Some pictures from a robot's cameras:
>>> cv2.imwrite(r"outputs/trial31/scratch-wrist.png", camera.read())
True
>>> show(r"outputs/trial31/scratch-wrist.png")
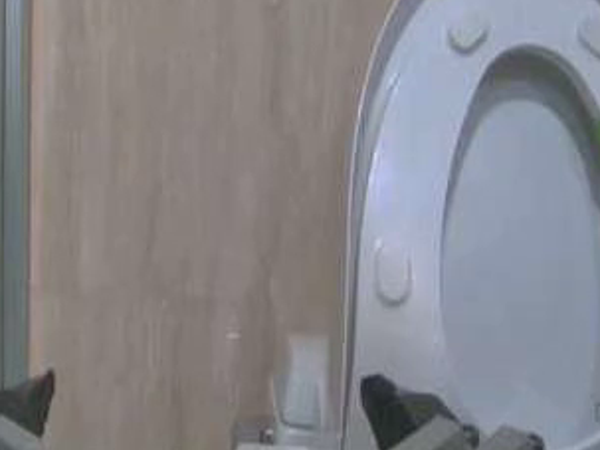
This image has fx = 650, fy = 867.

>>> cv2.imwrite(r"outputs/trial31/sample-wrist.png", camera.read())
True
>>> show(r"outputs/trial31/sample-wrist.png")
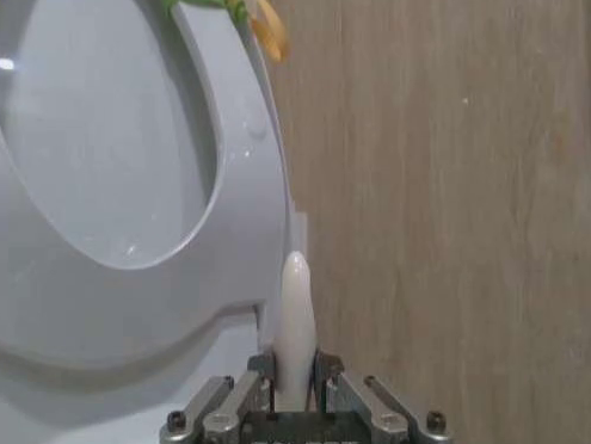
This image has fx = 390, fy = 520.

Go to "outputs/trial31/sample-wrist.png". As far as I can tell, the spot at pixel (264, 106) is 478mm from the camera.
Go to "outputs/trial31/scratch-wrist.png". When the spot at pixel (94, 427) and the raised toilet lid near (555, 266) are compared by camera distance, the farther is the spot at pixel (94, 427).
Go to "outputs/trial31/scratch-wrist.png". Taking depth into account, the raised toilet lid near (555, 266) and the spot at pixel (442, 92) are 192mm apart.
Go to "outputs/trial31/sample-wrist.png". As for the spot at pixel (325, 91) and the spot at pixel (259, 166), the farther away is the spot at pixel (325, 91).
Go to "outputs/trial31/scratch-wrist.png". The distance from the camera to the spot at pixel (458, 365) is 725mm.
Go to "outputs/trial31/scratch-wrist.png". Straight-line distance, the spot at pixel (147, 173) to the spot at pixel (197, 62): 145mm.
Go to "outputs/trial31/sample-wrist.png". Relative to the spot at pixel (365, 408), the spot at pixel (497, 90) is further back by 451mm.
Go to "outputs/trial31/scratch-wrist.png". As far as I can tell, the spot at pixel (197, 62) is 933mm from the camera.
